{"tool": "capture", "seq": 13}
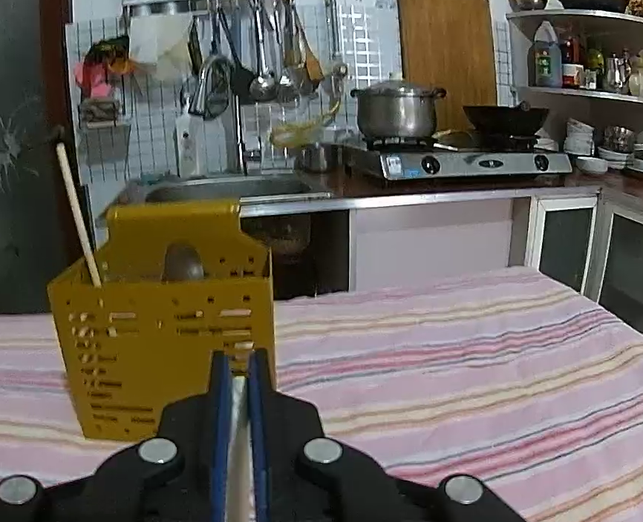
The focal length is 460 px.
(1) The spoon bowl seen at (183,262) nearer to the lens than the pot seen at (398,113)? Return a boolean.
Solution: true
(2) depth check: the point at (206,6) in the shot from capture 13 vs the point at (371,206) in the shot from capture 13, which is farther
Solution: point at (206,6) in the shot from capture 13
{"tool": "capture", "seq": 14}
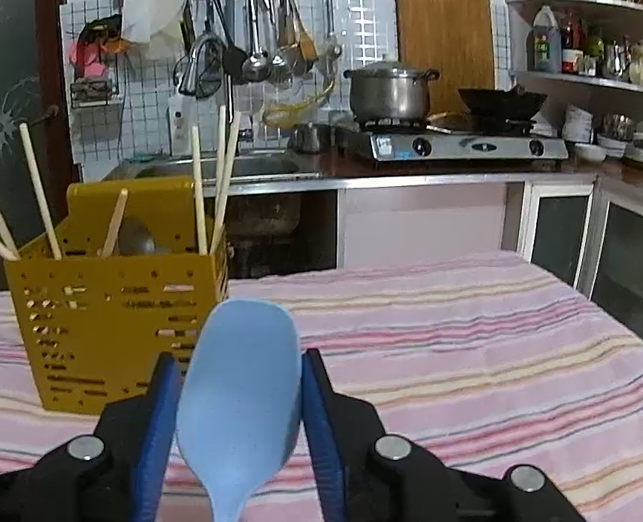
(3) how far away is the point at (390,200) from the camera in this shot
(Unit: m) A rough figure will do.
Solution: 1.2
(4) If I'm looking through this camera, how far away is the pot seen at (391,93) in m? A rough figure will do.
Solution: 1.2
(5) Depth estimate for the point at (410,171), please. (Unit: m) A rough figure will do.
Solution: 1.1
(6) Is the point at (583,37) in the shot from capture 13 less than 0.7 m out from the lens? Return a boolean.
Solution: false
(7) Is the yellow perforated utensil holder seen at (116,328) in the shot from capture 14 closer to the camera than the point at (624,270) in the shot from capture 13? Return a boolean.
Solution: true
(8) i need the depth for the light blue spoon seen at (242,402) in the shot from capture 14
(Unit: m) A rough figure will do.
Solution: 0.1
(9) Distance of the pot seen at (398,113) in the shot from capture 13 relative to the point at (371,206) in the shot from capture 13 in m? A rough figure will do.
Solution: 0.3
